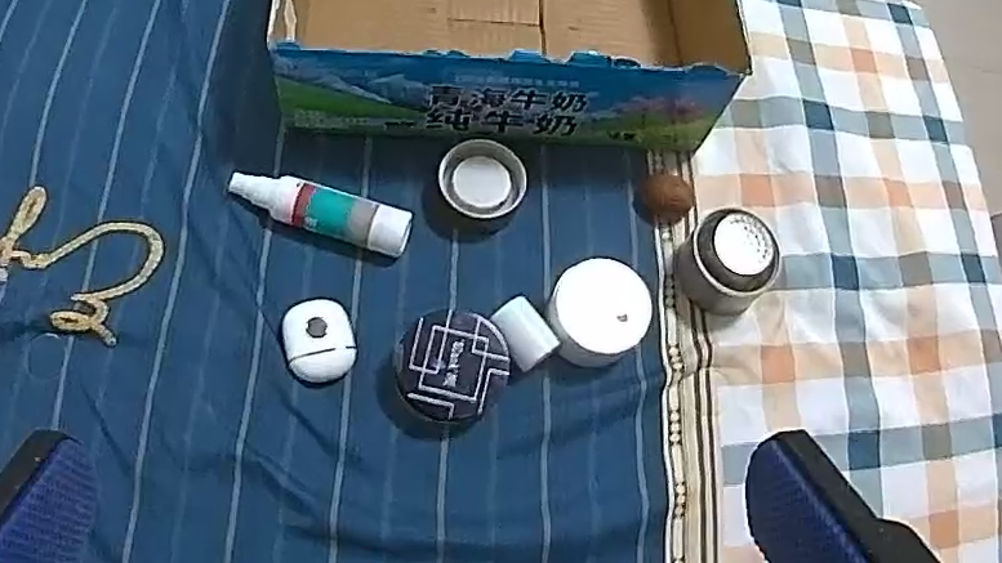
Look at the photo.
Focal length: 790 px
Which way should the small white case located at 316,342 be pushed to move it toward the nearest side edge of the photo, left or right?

Left.

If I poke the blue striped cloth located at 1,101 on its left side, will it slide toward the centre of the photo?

Yes.

